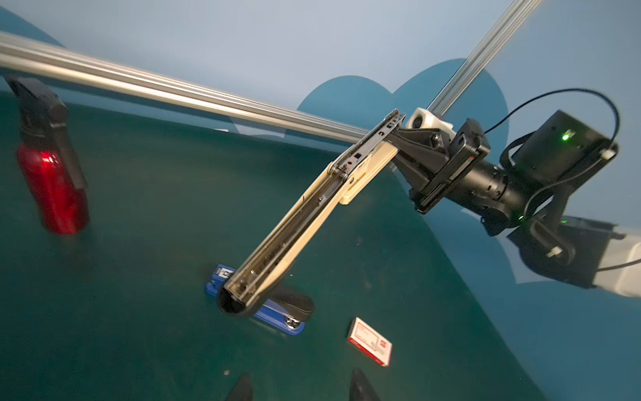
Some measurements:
Say the depth of pixel (600,71). (in cm)
57 cm
Report the depth value at the long cream stapler seen at (296,223). (in cm)
21 cm
distance the long cream stapler seen at (296,223) and the blue stapler seen at (283,321)
(in cm)
20 cm
depth of the red spray bottle seen at (53,184)
(in cm)
25 cm
So how far away from us is the blue stapler seen at (283,321) in this picture (cm)?
35 cm
pixel (487,193) further from lens than pixel (141,159)
True or false?
false
Depth of pixel (334,31) from the viewer (cm)?
55 cm
